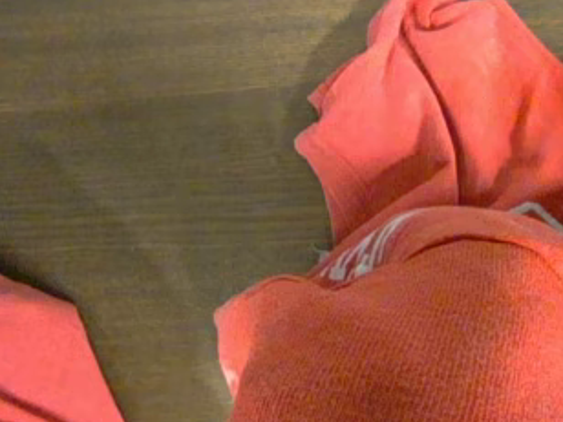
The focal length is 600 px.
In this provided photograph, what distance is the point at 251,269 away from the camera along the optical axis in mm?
382

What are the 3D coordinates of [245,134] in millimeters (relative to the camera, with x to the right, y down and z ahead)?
(-22, -50, 397)

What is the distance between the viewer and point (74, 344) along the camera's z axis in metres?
0.377

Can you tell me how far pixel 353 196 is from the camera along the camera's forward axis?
363 millimetres

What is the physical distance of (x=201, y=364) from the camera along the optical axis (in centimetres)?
38.0

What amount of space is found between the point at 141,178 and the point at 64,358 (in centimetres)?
12.1

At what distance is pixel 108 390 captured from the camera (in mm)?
391

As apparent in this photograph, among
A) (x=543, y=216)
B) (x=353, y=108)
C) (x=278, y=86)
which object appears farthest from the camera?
(x=278, y=86)

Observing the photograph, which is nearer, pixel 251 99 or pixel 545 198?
pixel 545 198

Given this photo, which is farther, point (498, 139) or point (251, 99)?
point (251, 99)

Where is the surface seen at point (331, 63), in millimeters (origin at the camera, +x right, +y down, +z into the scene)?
(34, -97, 391)

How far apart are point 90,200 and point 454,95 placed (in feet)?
0.808

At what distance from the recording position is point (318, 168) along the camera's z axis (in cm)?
36.8

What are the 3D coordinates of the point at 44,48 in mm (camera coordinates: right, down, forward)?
(-162, -113, 441)

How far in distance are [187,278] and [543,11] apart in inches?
11.27

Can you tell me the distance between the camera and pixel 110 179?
0.414m

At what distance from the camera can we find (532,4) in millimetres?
367

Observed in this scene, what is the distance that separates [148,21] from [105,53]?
3.8 cm

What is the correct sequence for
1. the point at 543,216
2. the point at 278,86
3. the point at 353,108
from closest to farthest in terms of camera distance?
the point at 543,216
the point at 353,108
the point at 278,86

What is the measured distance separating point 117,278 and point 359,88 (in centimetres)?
19.7

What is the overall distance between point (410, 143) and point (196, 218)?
0.145 m

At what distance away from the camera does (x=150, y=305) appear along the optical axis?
1.290 ft

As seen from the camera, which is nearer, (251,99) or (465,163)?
(465,163)
